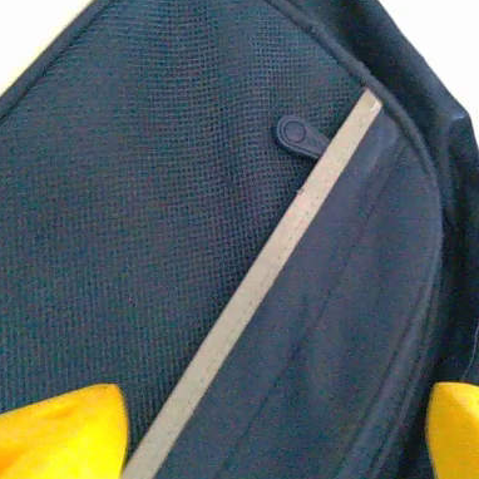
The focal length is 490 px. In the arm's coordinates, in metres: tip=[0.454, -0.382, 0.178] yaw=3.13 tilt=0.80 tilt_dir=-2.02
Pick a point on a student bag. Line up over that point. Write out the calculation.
Student bag: at (119, 252)
Spot straight below the gripper: (184, 386)
Gap right in the picture ≈ -0.023 m
Gap up in the picture ≈ 0.044 m
Picture right, in the arm's axes = (cos(yaw), sin(yaw)) = (cos(3.13), sin(3.13)) = (-1.000, 0.012)
Picture up, in the arm's axes = (-sin(yaw), cos(yaw)) = (-0.012, -1.000)
Move = gap right * picture right + gap up * picture up = -0.023 * (-1.000, 0.012) + 0.044 * (-0.012, -1.000) = (0.022, -0.044) m
Target = tip + move = (0.454, -0.382) + (0.022, -0.044) = (0.476, -0.426) m
Length of the move = sqrt(0.022^2 + (-0.044)^2) = 0.049 m
Already lined up (within 0.02 m)? 0.049 >= 0.02, so no
